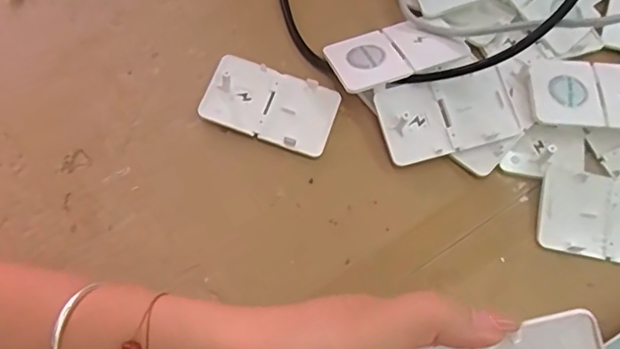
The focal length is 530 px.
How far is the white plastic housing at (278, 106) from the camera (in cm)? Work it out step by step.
Edges: (210, 82), (332, 126)
Real size ≈ 8.7 cm
Apparent size = √((332 - 210)² + (126 - 82)²) = 130 px
Distance from the camera = focal length · real size / apparent size = 530 · 8.7 / 130 = 35.5 cm
